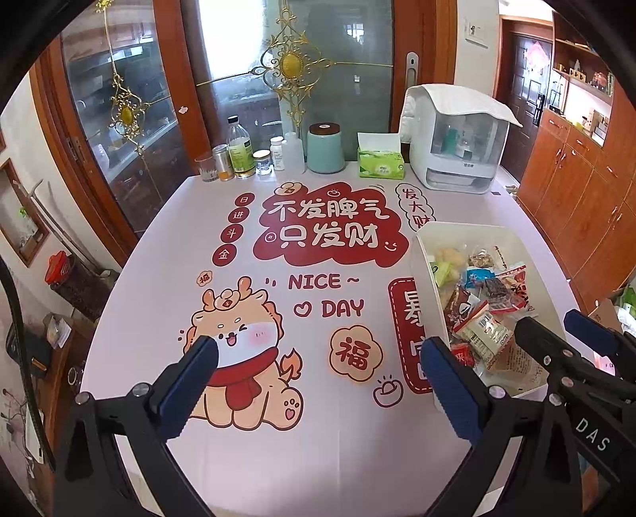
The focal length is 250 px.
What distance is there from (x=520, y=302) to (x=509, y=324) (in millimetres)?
56

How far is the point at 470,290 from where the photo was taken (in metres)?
0.36

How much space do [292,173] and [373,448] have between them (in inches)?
27.39

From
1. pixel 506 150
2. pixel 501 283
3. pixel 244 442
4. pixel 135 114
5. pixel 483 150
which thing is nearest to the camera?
pixel 244 442

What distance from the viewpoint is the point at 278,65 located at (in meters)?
0.51

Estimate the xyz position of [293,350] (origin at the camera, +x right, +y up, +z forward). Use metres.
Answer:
(-0.035, -0.122, 0.354)

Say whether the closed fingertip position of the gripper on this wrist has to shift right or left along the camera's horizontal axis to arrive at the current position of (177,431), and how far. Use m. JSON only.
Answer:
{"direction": "left", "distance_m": 0.050}

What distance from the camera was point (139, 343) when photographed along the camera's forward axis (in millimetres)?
364

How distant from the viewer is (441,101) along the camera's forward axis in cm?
40.4

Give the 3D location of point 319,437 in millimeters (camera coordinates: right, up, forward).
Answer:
(4, -223, 270)

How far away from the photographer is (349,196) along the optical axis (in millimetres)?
597

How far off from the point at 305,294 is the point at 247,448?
26.8 cm

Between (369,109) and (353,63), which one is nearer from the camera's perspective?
(353,63)

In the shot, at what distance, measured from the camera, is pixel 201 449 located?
0.25 m

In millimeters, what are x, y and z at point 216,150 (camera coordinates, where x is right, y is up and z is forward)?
(-302, 361, 631)

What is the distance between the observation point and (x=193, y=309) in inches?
16.11

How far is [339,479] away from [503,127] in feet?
2.69

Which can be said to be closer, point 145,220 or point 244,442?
point 244,442

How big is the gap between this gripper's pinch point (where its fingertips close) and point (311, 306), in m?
0.28

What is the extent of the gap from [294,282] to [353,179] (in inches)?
14.85

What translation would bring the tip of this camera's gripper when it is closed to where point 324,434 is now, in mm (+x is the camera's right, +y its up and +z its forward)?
(11, -183, 142)

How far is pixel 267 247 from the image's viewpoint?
1.628ft

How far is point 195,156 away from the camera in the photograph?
0.69 metres

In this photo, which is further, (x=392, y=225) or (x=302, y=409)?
(x=392, y=225)

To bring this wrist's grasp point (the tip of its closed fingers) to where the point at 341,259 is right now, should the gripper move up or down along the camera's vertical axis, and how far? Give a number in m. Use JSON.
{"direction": "up", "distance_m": 0.054}

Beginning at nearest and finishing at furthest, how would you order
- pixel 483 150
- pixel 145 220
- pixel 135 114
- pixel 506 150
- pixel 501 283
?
pixel 501 283, pixel 483 150, pixel 135 114, pixel 145 220, pixel 506 150

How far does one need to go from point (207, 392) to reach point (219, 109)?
0.77 m
